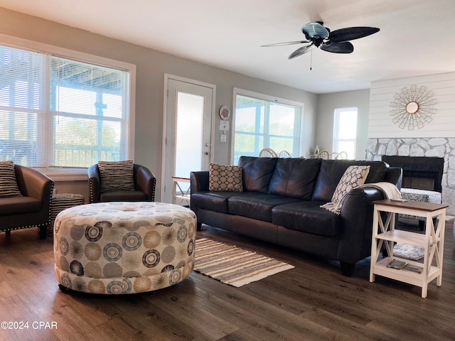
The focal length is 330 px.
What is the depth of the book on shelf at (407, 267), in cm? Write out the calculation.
Opposite edges: (388, 263), (423, 270)
Actual size: about 26.8 cm
Size in pixels = sqrt((423 - 388)^2 + (270 - 263)^2) = 36 px
Depth = focal length * actual size / size in pixels = 330 * 26.8 / 36 = 245.7 cm
